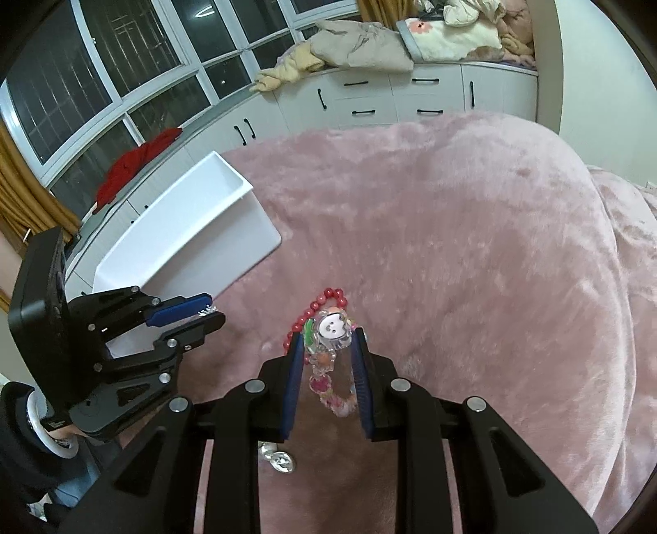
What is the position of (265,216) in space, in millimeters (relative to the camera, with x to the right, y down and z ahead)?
(-71, -65, 274)

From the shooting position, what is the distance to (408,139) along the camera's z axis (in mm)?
322

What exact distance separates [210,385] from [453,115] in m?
0.49

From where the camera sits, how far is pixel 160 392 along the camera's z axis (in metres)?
0.12

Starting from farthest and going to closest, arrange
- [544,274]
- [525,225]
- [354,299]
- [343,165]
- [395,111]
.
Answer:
[395,111] → [343,165] → [354,299] → [525,225] → [544,274]

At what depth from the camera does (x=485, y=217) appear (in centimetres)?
18.8

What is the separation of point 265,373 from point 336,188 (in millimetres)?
276

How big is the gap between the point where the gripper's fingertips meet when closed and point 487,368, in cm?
10.6

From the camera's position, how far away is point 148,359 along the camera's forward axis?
129 millimetres

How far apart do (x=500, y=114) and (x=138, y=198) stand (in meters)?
1.14

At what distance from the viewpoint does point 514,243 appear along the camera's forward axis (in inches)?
6.36

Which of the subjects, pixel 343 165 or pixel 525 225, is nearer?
pixel 525 225

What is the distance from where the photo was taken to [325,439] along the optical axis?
171mm

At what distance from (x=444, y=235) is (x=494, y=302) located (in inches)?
3.11

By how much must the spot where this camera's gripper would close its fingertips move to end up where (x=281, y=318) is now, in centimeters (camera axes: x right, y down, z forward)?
(-4.9, 1.0, 12.5)

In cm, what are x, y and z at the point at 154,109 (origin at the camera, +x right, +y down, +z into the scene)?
(-115.5, -109.0, 110.7)

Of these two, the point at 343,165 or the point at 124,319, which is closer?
the point at 124,319

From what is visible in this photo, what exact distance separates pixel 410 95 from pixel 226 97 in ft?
4.83

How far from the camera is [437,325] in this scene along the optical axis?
17.6cm

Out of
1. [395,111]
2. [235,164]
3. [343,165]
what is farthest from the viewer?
[395,111]

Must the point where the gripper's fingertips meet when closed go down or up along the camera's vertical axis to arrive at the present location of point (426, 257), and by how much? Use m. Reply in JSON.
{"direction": "up", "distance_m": 0.050}

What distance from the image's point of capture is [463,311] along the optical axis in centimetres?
16.6

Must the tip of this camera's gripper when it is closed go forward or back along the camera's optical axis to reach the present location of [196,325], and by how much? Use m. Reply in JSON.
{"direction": "forward", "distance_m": 0.039}

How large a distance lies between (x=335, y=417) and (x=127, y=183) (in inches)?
48.99

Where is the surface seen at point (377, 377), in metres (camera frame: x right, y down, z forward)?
(0.018, 0.037, 0.084)

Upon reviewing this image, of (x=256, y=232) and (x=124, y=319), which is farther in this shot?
(x=256, y=232)

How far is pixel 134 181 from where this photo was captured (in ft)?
2.55
